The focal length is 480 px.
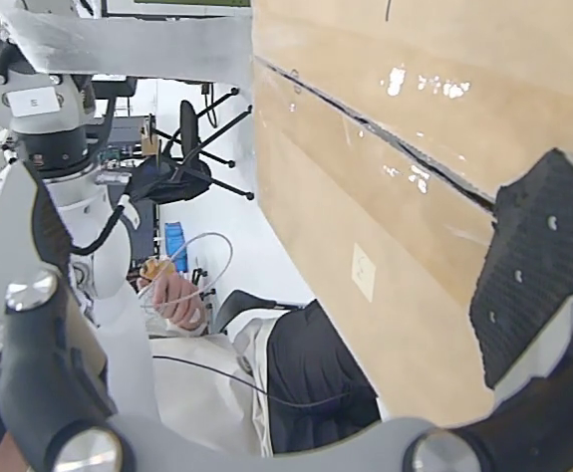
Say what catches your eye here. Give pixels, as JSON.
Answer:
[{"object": "tape", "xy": [145, 47]}]

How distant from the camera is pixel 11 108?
0.351 meters

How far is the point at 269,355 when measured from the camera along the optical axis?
101.2 cm

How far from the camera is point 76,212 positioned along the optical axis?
0.398 metres

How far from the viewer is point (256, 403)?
3.371 ft

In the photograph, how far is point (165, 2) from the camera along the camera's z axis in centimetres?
144.3

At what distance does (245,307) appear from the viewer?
1.113 metres

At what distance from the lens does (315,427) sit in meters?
0.979
